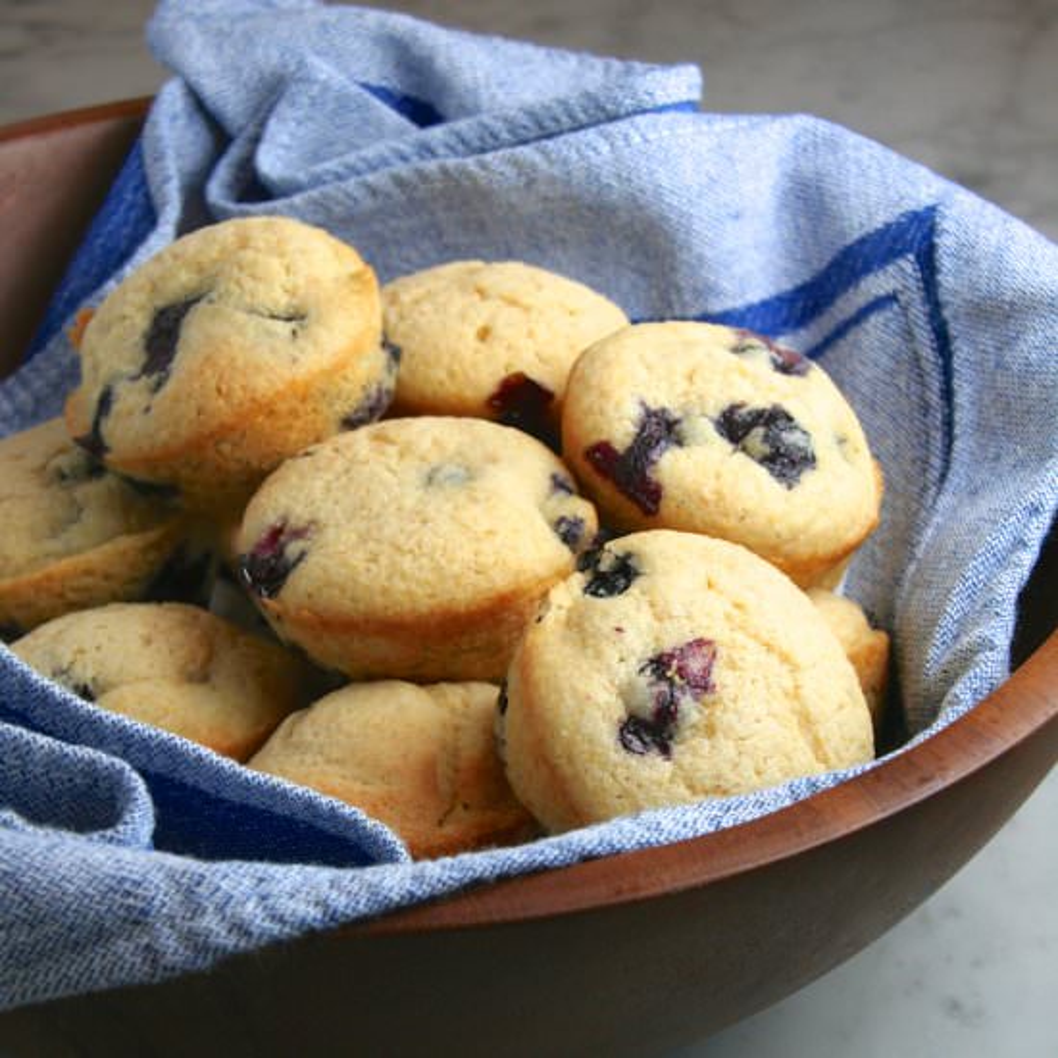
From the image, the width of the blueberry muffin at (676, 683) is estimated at 6.4 cm.
